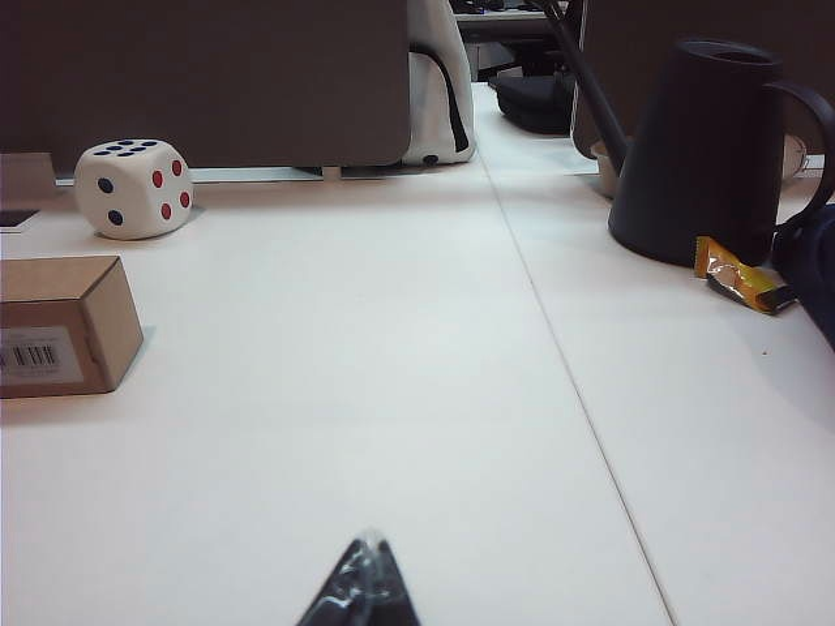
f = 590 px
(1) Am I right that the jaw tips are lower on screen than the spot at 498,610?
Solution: no
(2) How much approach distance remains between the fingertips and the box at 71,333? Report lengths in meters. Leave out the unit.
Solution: 0.229
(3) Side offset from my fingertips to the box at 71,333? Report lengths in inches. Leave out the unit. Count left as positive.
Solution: 8.1
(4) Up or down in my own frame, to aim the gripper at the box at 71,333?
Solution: down
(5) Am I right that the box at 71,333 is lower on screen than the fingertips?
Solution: no
